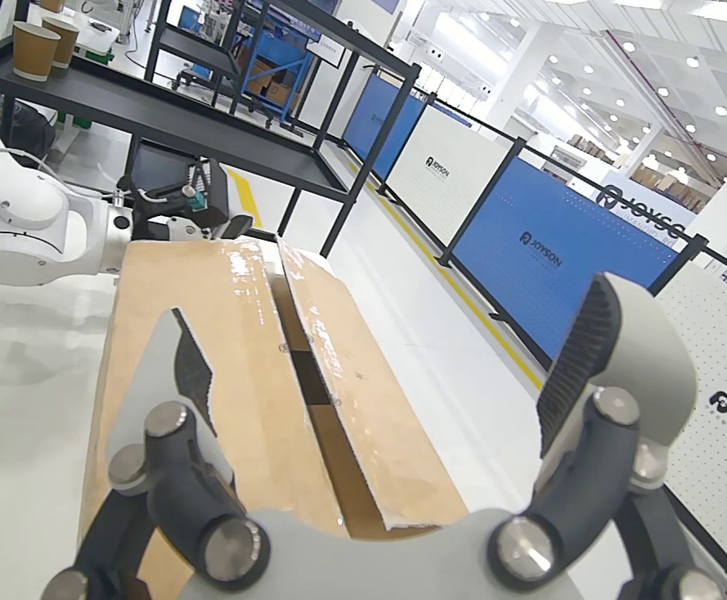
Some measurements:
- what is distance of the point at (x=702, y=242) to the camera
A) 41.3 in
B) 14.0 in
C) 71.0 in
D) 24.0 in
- C) 71.0 in
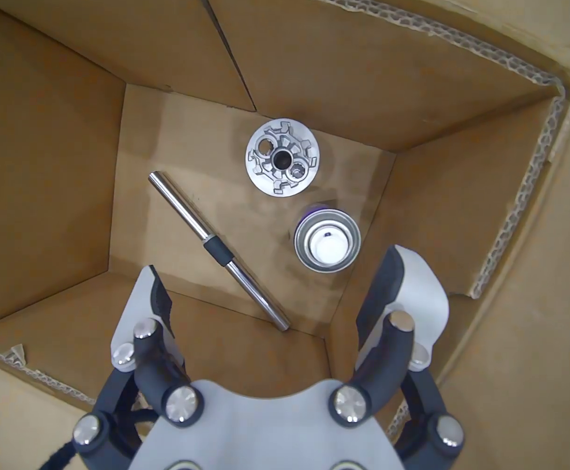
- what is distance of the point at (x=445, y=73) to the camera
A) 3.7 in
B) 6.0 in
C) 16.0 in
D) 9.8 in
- A) 3.7 in
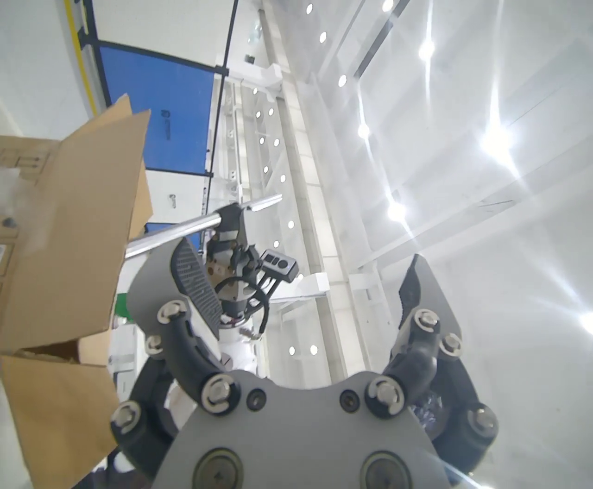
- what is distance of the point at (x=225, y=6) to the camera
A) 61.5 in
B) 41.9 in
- A) 61.5 in
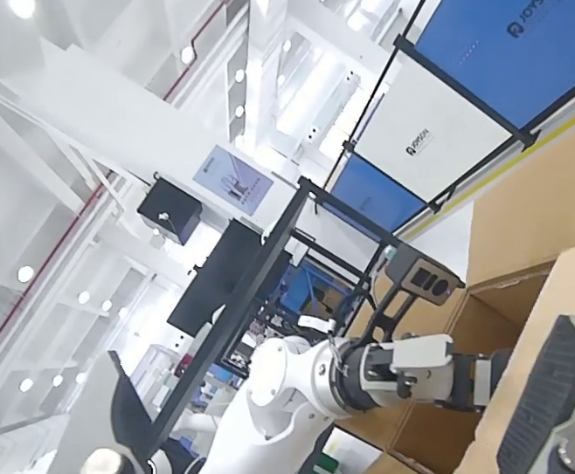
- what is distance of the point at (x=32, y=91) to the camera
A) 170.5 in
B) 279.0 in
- A) 170.5 in
